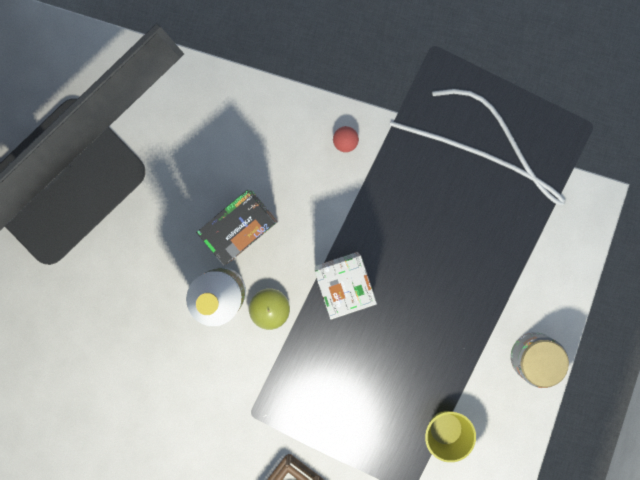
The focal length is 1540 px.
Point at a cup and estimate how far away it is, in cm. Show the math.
Location: (450, 437)
Opposite edges: (425, 437), (475, 437)
Apparent span = 475 - 425 = 50 px
Physical span ≈ 7.6 cm
Distance from the camera = focal length * physical span / apparent span = 1540 * 7.6 / 50 = 234.1 cm
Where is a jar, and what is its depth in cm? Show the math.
Location: (539, 360)
Opposite edges: (522, 377), (557, 342)
Apparent span = sqrt((557 - 522)^2 + (377 - 342)^2) = 49 px
Physical span ≈ 7.1 cm
Distance from the camera = focal length * physical span / apparent span = 1540 * 7.1 / 49 = 223.1 cm
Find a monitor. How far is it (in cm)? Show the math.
Location: (94, 170)
Opposite edges: (59, 106), (136, 187)
Apparent span = sqrt((136 - 59)^2 + (187 - 106)^2) = 112 px
Physical span ≈ 17.0 cm
Distance from the camera = focal length * physical span / apparent span = 1540 * 17.0 / 112 = 233.8 cm
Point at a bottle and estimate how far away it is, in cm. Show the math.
Location: (216, 296)
Opposite edges: (197, 277), (234, 314)
Apparent span = sqrt((234 - 197)^2 + (314 - 277)^2) = 52 px
Physical span ≈ 7.4 cm
Distance from the camera = focal length * physical span / apparent span = 1540 * 7.4 / 52 = 219.2 cm
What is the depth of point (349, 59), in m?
2.96
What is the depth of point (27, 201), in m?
2.20
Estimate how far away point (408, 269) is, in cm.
234.9
